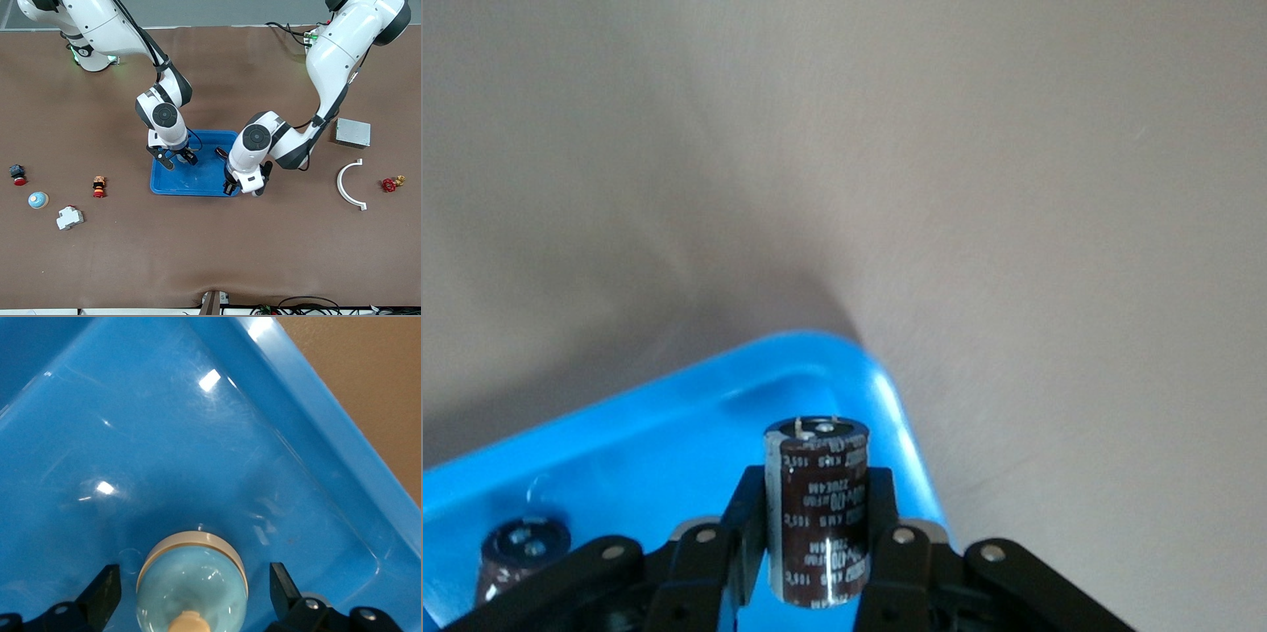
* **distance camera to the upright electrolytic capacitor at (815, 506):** 0.13 m.
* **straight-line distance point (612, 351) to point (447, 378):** 0.06 m.
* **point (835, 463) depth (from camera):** 0.13 m.
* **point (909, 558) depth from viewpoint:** 0.11 m.
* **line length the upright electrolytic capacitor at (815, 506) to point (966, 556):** 0.04 m.
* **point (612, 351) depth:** 0.19 m.
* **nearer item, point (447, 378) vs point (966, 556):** Point (966, 556).
